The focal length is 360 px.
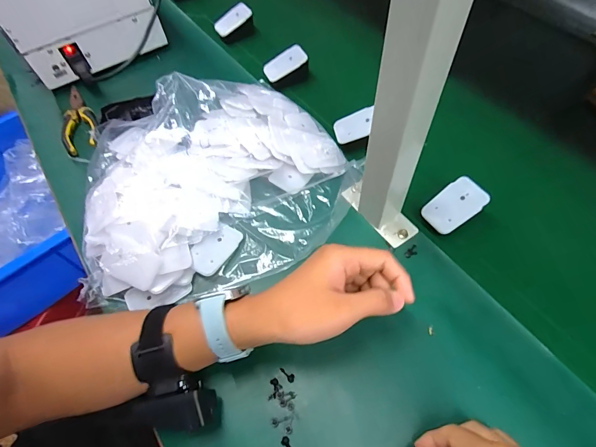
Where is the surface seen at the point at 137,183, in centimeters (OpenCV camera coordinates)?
(-18.8, -4.7, 42.0)

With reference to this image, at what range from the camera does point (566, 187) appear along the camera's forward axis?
646 millimetres

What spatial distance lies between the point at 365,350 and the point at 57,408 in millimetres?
283

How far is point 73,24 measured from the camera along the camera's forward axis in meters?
0.544

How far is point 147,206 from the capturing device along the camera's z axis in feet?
1.336

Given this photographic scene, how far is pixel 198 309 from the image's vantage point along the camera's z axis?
311 mm

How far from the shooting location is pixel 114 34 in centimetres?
57.9

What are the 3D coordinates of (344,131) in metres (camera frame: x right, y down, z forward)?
(0.064, -0.128, 0.498)

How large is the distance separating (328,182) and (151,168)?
218mm

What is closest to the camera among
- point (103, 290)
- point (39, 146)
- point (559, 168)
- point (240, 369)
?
point (240, 369)

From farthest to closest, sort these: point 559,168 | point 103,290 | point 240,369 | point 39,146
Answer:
1. point 559,168
2. point 39,146
3. point 103,290
4. point 240,369

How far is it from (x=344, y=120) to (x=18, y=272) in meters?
0.579

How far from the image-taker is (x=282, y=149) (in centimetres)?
45.8

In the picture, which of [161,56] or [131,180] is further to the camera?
[161,56]

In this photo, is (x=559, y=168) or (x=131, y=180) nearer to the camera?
(x=131, y=180)

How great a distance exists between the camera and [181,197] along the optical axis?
0.414 meters

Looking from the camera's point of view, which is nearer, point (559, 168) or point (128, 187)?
point (128, 187)

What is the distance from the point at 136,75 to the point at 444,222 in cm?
56.4

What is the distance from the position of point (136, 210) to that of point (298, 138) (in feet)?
0.703

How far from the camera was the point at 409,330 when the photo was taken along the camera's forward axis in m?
0.374

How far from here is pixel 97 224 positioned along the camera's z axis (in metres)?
0.404

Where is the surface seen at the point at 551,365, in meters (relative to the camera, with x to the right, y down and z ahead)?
(0.238, 0.134, 0.337)

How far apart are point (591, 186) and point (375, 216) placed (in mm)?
468
